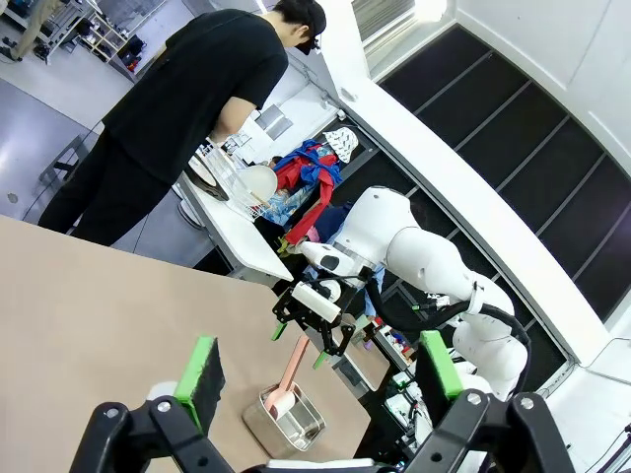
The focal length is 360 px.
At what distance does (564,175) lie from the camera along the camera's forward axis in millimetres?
3658

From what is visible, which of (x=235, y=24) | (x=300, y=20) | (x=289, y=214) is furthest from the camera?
(x=289, y=214)

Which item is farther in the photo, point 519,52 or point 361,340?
point 519,52

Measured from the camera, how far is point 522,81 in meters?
3.964

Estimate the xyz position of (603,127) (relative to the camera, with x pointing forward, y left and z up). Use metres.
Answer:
(3.257, -3.613, 1.431)

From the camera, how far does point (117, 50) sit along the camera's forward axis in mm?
4187

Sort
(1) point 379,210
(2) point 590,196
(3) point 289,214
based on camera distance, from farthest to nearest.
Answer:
1. (2) point 590,196
2. (3) point 289,214
3. (1) point 379,210

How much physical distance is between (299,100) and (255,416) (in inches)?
193.06

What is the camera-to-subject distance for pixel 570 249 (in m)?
3.518

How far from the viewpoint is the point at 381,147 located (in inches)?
180.47

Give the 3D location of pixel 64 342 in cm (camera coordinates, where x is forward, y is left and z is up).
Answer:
(34.9, 30.2, -12.1)

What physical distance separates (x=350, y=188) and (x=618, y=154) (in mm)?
3720

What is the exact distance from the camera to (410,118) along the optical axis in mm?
4349

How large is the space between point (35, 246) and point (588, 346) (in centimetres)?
472.3

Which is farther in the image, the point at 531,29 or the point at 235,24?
the point at 531,29

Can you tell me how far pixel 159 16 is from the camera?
426.3 cm

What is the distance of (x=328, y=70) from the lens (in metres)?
4.009

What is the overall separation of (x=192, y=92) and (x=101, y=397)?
0.958 meters

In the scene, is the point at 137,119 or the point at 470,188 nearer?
the point at 137,119

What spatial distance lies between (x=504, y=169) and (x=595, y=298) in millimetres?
1953

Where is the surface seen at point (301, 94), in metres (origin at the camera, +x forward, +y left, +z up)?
(4.852, 0.185, 2.128)

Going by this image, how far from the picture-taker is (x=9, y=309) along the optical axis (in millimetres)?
297

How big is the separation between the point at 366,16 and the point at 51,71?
371.0cm
